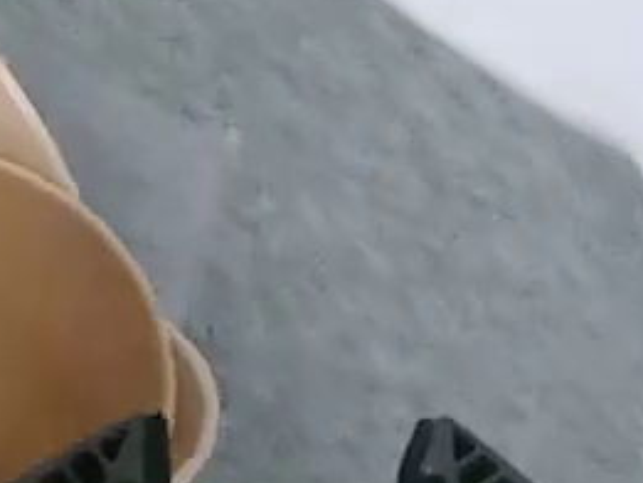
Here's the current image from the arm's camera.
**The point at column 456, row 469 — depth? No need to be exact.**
In camera coordinates, the point at column 456, row 469 has a depth of 12 cm.

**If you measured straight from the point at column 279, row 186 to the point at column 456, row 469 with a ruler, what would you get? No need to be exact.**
A string stretched from the point at column 279, row 186 to the point at column 456, row 469 would measure 34 cm.

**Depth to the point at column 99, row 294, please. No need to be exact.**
From the viewpoint of this photo, the point at column 99, row 294 is 21 cm away.

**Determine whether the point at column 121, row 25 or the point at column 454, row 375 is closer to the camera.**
Of the point at column 121, row 25 and the point at column 454, row 375, the lower depth value goes to the point at column 121, row 25.

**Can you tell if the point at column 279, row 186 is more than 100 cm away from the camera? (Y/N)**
N

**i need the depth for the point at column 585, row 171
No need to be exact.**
The point at column 585, row 171 appears at a camera distance of 60 cm.

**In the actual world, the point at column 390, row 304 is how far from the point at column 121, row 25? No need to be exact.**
The segment joining the point at column 390, row 304 and the point at column 121, row 25 has a length of 16 cm.

